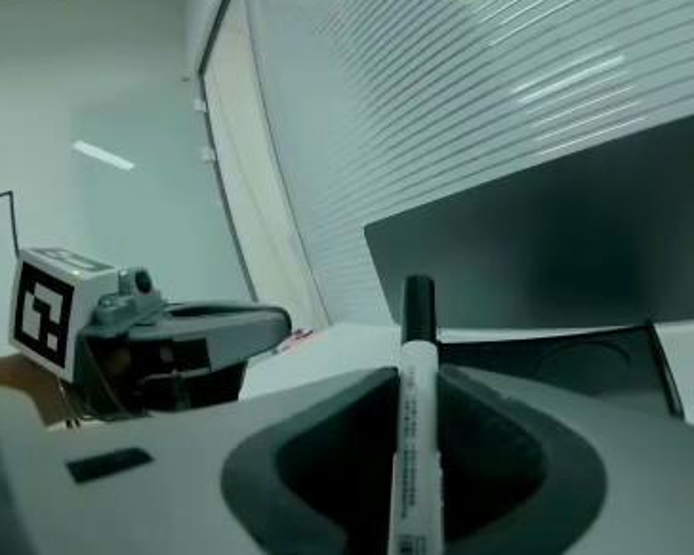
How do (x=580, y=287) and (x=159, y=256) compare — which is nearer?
(x=580, y=287)

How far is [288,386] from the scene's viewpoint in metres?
0.59

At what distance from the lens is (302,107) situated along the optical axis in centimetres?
74.4

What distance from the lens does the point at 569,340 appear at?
233 millimetres

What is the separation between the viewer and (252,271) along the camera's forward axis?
182.3cm

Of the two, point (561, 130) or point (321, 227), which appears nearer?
point (561, 130)

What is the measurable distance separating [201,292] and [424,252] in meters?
1.56

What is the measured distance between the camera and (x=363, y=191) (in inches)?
25.60

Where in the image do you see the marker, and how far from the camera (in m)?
(414, 481), 0.087 m

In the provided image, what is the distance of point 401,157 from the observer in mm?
528

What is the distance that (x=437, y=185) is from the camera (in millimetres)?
485

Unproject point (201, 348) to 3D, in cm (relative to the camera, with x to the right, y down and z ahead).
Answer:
(-9.0, 4.4, 17.7)

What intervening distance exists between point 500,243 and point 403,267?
22.2 cm

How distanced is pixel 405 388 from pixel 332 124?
0.69 m

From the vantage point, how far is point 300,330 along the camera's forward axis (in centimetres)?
215.7

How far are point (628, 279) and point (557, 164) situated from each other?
0.567 ft

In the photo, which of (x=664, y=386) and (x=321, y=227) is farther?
(x=321, y=227)

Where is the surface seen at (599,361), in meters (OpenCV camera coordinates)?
(0.208, 0.082, 0.186)
